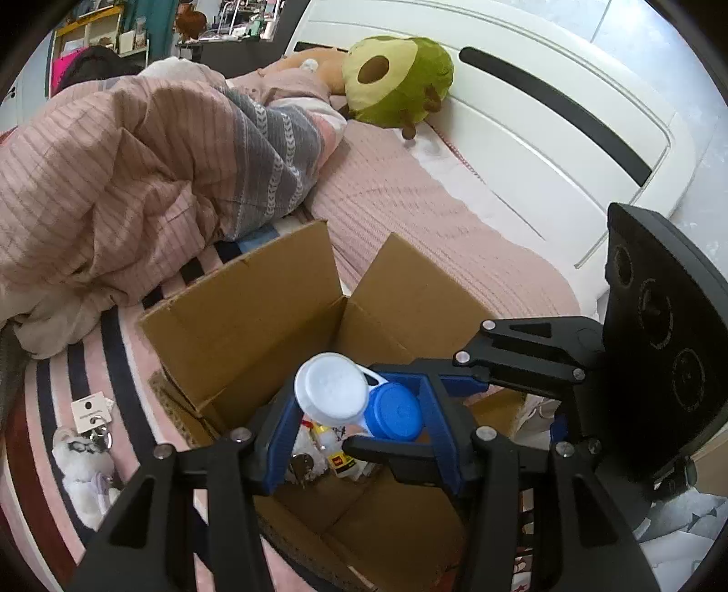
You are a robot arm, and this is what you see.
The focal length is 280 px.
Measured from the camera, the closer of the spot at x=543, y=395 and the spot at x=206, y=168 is the spot at x=543, y=395.
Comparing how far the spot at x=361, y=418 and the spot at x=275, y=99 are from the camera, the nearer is the spot at x=361, y=418.
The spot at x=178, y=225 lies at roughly 0.263 m from the camera.
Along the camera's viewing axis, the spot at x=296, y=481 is 0.198 m out.
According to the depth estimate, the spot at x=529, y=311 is 0.311 m from the camera.
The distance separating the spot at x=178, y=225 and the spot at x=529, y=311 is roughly 0.442 m.
